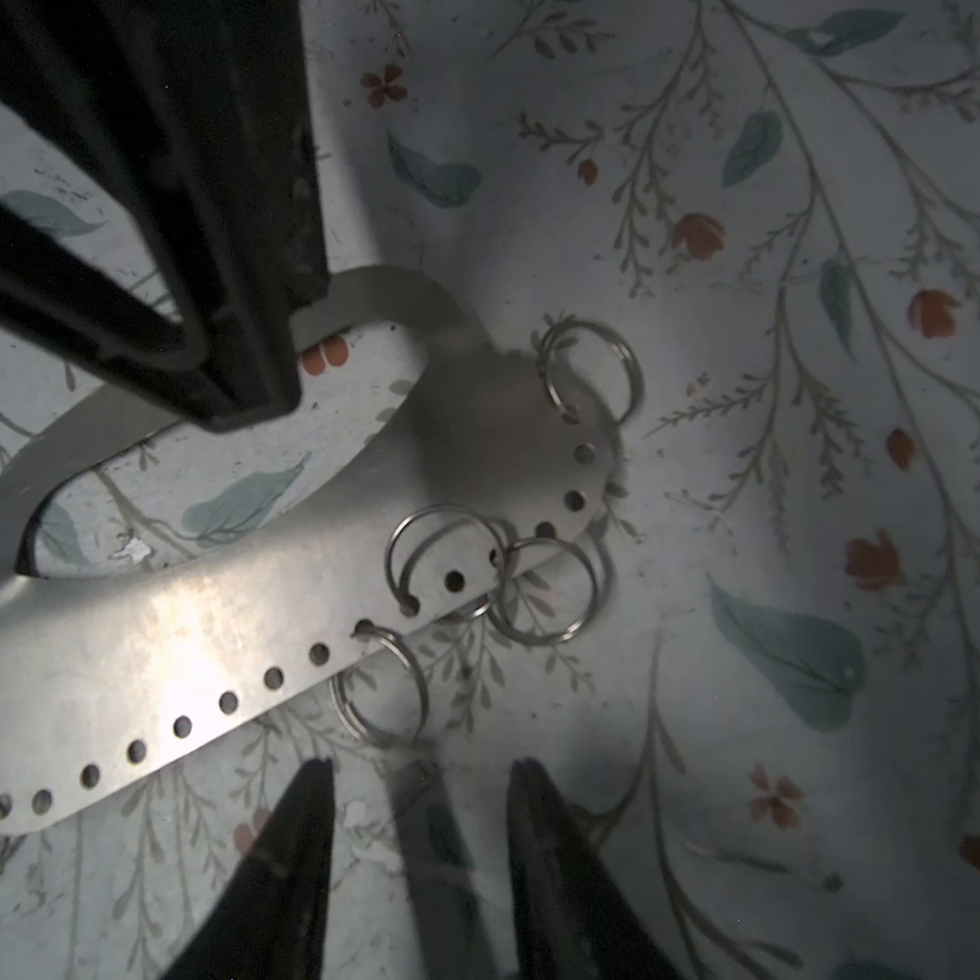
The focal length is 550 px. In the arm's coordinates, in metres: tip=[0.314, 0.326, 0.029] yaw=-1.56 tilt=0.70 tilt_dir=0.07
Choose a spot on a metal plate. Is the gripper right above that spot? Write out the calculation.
Metal plate: at (88, 661)
Where the gripper would land: (421, 761)
Error right in the image ≈ -0.073 m
Error up in the image ≈ 0.019 m
Image right, in the arm's axes = (cos(yaw), sin(yaw)) = (cos(-1.56), sin(-1.56)) = (0.011, -1.000)
Image up, in the arm's axes = (-sin(yaw), cos(yaw)) = (1.000, 0.011)
Move = error right · image right + error up · image up = -0.073 · (0.011, -1.000) + 0.019 · (1.000, 0.011) = (0.018, 0.073) m
Target = tip + move = (0.314, 0.326) + (0.018, 0.073) = (0.332, 0.399) m
Length of the move = √(0.018² + 0.073²) = 0.075 m
Lined up (within 0.02 m)? 0.075 ≥ 0.02, so no
